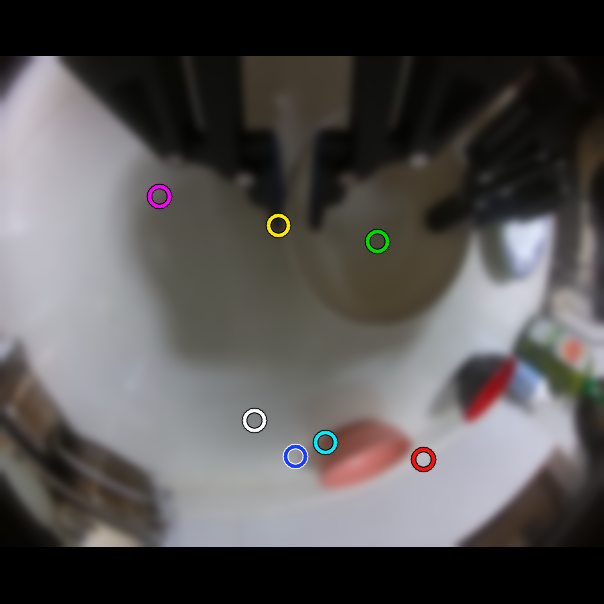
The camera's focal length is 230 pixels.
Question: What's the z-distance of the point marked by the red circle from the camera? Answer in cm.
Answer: 27.2

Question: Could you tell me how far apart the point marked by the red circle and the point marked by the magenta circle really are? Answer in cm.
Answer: 48.9

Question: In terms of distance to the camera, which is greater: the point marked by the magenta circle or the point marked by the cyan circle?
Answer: point marked by the cyan circle

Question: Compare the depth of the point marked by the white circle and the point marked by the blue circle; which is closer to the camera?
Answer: point marked by the white circle

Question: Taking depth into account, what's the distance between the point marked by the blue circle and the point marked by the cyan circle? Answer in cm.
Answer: 5.0

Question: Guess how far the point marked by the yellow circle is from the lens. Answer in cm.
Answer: 10.9

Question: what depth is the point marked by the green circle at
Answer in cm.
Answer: 16.2

